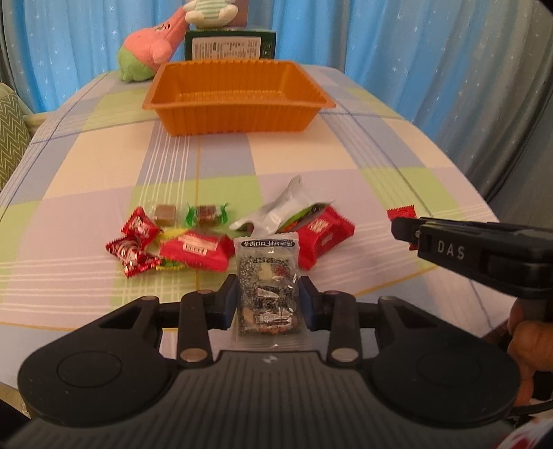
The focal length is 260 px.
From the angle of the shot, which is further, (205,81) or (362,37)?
(362,37)

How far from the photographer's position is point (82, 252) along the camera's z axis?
206 millimetres

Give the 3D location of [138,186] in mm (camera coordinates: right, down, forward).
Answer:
(-156, -38, 277)

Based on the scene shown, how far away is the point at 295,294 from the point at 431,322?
85mm

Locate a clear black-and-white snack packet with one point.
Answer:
(267, 276)

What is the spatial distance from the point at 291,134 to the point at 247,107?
9.1cm

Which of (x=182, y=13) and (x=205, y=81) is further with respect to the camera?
(x=182, y=13)

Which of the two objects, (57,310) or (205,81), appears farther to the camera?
(205,81)

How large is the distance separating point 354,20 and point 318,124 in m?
0.594

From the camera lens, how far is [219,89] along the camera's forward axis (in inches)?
18.16

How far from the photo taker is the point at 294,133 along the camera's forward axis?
390 mm

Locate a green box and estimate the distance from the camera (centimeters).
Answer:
(230, 45), 46.9 centimeters

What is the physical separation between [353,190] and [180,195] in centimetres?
20.8

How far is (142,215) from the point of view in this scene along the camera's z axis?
222mm

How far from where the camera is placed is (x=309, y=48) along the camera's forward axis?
2.552 feet

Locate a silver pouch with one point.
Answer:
[280, 211]

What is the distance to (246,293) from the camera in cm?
14.5

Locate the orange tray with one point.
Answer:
(238, 100)

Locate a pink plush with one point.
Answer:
(152, 52)

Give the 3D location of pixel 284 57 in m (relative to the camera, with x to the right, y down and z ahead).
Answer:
(0.056, -0.588, 0.809)

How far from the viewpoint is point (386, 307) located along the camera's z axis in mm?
83

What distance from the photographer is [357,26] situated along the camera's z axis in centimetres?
67.1
